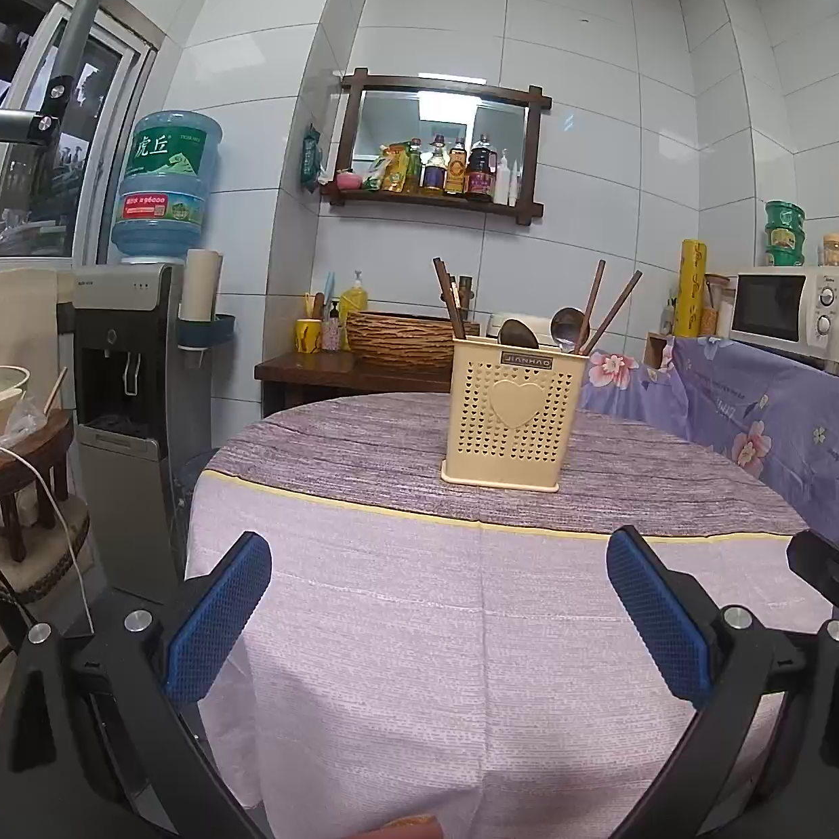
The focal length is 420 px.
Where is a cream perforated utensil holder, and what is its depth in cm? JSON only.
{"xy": [512, 400], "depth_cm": 41.9}
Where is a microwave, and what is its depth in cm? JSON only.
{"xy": [786, 308], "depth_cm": 81.3}
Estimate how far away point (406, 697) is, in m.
0.177
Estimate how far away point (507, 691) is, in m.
0.185
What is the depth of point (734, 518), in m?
0.386
